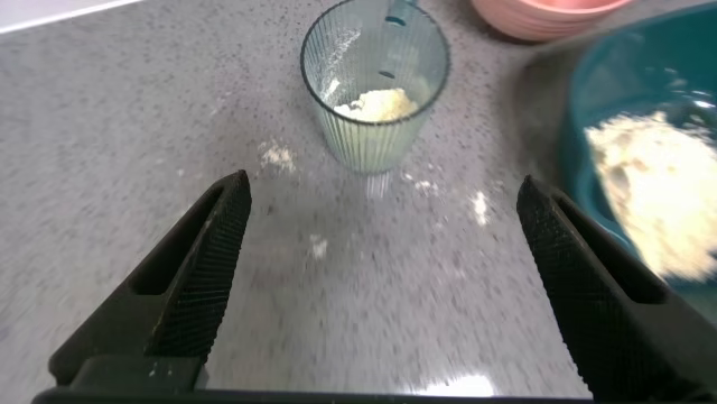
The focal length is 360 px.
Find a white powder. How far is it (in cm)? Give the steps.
Position in the image: (655, 158)
Opposite edges: (644, 117), (689, 279)
Apparent span = √((689 − 644)² + (279 − 117)²) = 168 px
True span ≈ 13.0 cm
Distance = focal length × true span / apparent span = 360 × 13.0 / 168 = 27.9 cm
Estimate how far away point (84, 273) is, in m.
0.283
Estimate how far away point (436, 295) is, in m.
0.275
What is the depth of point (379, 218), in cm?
29.0
